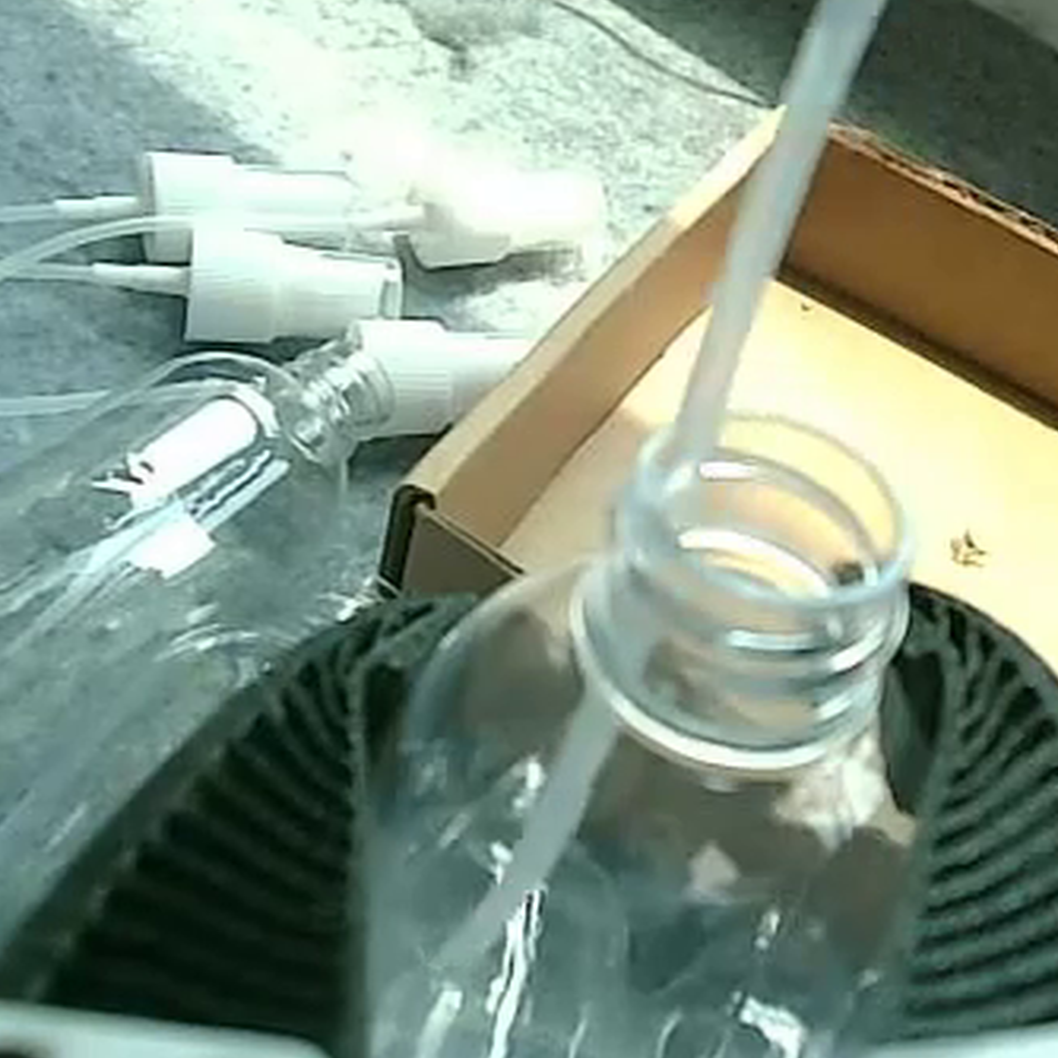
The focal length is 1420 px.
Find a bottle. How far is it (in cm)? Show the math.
Location: (644, 831)
Opposite edges: (394, 755), (885, 755)
Apparent size = 885 - 394 = 491 px
True size ≈ 3.9 cm
Depth = focal length * true size / apparent size = 1420 * 3.9 / 491 = 11.3 cm
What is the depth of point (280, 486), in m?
0.263
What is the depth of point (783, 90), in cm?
41.1
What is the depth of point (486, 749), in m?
0.117
